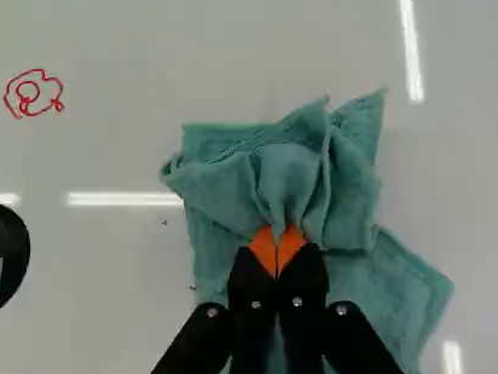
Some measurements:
(1) How wide is the red scribble where the fingers would close on it? (Unit: centimetres)
Solution: 5.6
(2) For this image, determine the depth of the red scribble. (Unit: centimetres)
Solution: 25.1
